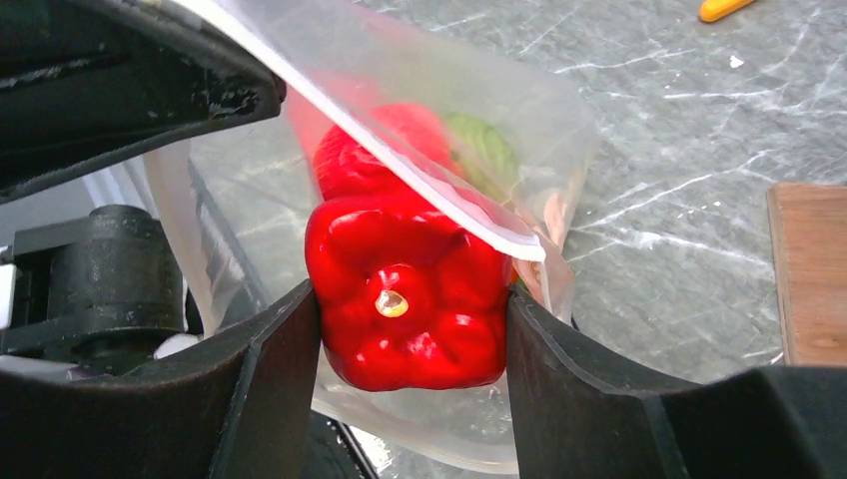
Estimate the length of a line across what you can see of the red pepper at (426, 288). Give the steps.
Real span: about 5.8 cm
Endpoints: (315, 291), (506, 287)
Span in pixels = sqrt((506 - 315)^2 + (291 - 287)^2) = 191 px
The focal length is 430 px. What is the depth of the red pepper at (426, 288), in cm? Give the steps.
Depth = focal length * real span / span in pixels = 430 * 5.8 / 191 = 13.1 cm
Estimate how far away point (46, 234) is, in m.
0.228
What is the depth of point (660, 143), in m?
0.351
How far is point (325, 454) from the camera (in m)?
0.307
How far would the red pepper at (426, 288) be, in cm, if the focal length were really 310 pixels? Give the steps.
Depth = focal length * real span / span in pixels = 310 * 5.8 / 191 = 9.4 cm
